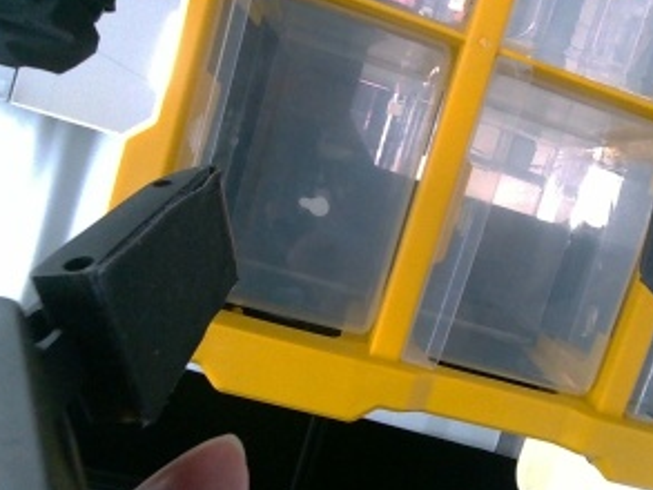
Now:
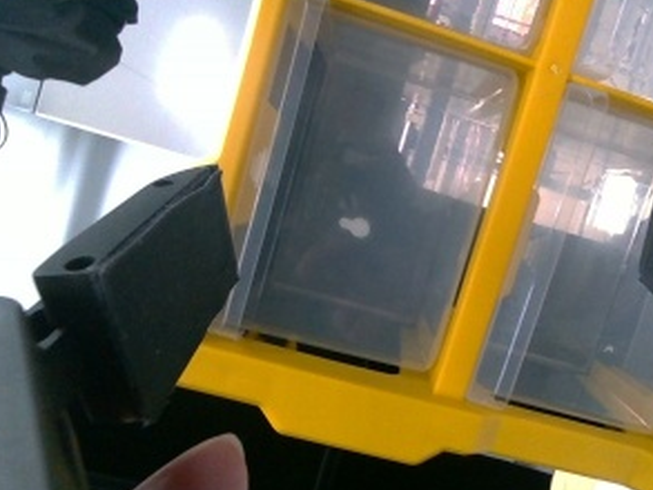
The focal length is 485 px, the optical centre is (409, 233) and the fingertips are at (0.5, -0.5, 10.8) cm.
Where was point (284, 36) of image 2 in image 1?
[221, 6]
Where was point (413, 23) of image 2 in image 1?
out of view
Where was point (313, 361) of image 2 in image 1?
[258, 325]
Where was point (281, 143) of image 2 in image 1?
[218, 110]
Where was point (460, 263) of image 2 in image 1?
[395, 233]
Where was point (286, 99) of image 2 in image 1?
[221, 65]
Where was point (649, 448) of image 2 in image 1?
[578, 408]
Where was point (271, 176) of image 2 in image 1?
[209, 142]
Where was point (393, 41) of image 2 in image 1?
[332, 15]
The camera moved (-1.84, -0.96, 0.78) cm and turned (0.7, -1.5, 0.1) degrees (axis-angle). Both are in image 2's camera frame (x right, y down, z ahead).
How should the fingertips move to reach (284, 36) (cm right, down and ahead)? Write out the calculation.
Same point in image 1: (221, 6)
Lens distortion: small
Without the rotation = (221, 6) rotated by (-0.7, 1.5, -0.1) degrees = (236, 16)
Parallax in x = 236 − 284 = -48 px
Pixels from centre = 236 − 409 = -173 px
Depth = (focal length × move right − pixels from centre × move ahead) ÷ parallax = (485 × (-1.84) − (-173) × 0.78) ÷ (-48) = (-892.4 − (-134.94)) ÷ (-48) = -757.46 ÷ (-48) = 15.8 cm
Right of the camera = (x − centre x) × depth ÷ focal length = (284 − 409) × 15.8 ÷ 485 = -4.1 cm
Down from the camera = (y − centre y) × depth ÷ focal length = (36 − 233) × 15.8 ÷ 485 = -6.4 cm
Offset = (right, down, depth) − fingertips = (-4.1, -6.4, 15.8) − (0.5, -0.5, 10.8) = (-4.6, -5.9, 5.0) cm
Between the fingers? no
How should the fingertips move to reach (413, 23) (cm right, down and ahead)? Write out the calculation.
Same point in image 1: out of view, so can't triangulate
Depth by eye ≈ 15.7 cm
Right of the camera = (x − centre x) × depth ÷ focal length = (413 − 409) × 15.7 ÷ 485 = 0.1 cm
Down from the camera = (y − centre y) × depth ÷ focal length = (23 − 233) × 15.7 ÷ 485 = -6.8 cm
Offset = (right, down, depth) − fingertips = (0.1, -6.8, 15.7) − (0.5, -0.5, 10.8) = (-0.4, -6.3, 4.9) cm
Between the fingers? no
